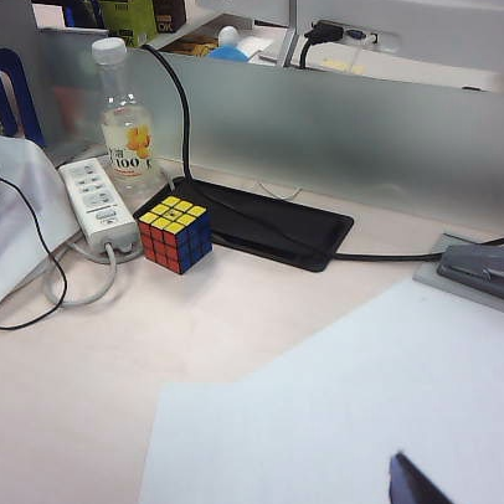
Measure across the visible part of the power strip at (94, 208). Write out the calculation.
True span ≈ 5.7 cm
Endpoints: (77, 216), (121, 198)
Span in pixels = sqrt((121 - 77)^2 + (216 - 198)^2) = 48 px
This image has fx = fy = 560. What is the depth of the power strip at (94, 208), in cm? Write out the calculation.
Distance from the camera = focal length * true span / span in pixels = 560 * 5.7 / 48 = 66.5 cm
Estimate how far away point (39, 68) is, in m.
0.845
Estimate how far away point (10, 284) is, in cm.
61.2
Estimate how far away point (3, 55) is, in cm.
78.5
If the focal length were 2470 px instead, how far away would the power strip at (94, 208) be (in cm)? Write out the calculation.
Distance from the camera = focal length * true span / span in pixels = 2470 * 5.7 / 48 = 293.3 cm
